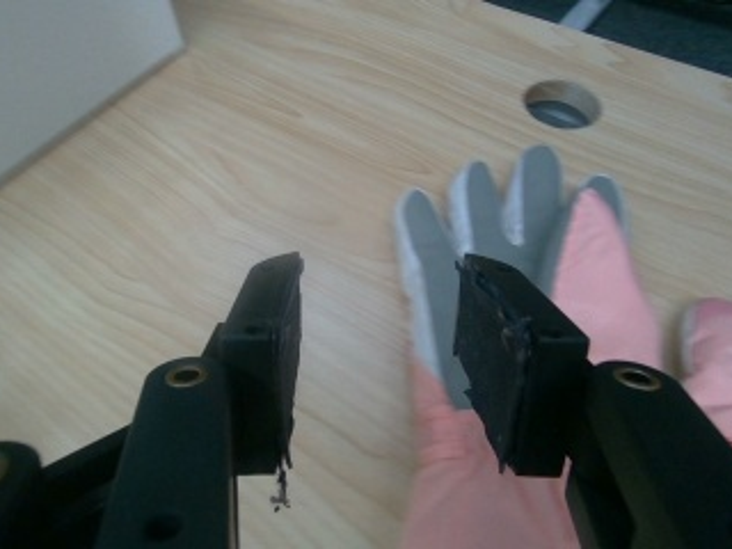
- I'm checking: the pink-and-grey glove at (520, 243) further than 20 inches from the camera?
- No
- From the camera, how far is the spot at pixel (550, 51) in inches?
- 14.6 inches
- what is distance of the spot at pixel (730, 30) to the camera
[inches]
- 53.9 inches
